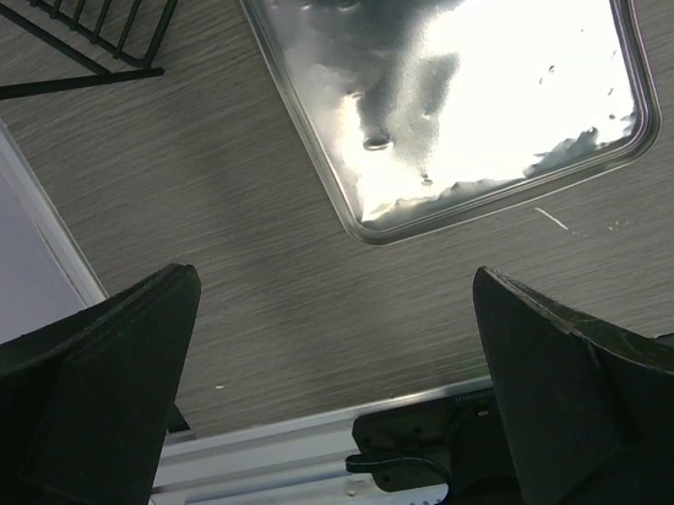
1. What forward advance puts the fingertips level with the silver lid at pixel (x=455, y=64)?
15.2 cm
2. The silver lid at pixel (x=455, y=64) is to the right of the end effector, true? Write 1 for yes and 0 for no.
1
